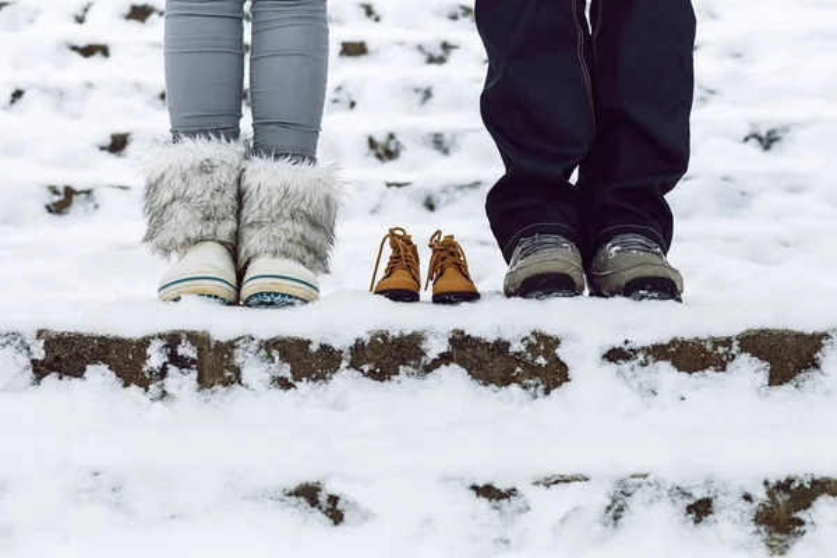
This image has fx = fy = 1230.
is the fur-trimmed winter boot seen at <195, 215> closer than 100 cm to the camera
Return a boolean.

False

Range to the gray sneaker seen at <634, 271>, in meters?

1.641 m.

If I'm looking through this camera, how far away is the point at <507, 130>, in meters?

1.753 m.

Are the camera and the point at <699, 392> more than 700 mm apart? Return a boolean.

True

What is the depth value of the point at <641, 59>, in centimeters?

172.5 cm.

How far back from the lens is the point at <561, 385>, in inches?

60.9 in.

